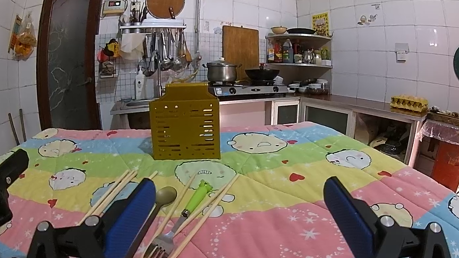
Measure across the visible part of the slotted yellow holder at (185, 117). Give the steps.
Actual span ≈ 14.9 cm
Edges: (150, 122), (219, 120)
Span in pixels = √((219 - 150)² + (122 - 120)²) = 69 px
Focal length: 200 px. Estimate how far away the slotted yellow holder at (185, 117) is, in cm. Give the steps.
Depth = focal length × actual span / span in pixels = 200 × 14.9 / 69 = 43.2 cm
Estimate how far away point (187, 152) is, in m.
0.43
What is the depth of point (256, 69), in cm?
173.9
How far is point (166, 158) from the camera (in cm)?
42.9
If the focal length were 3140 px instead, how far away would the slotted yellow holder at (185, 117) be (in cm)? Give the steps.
Depth = focal length × actual span / span in pixels = 3140 × 14.9 / 69 = 678.1 cm
